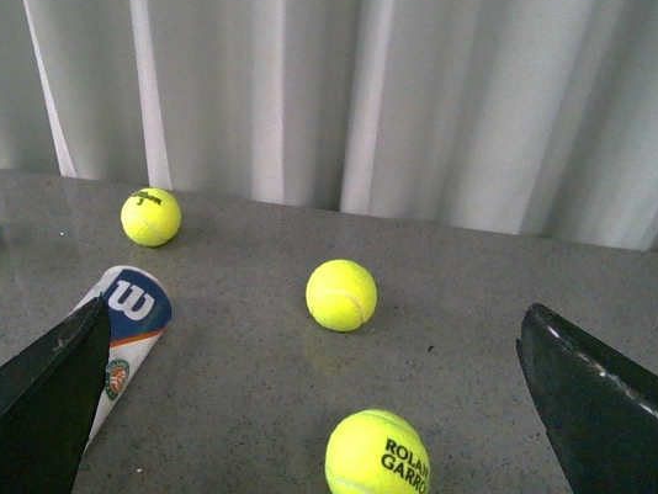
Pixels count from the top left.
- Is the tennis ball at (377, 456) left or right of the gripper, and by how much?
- 6.0 cm right
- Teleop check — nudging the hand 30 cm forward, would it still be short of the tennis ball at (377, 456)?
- nope
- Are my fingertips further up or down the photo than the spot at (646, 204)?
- down
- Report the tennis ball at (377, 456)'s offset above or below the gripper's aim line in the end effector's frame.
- 21.4 cm down
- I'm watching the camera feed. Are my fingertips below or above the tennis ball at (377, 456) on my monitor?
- above
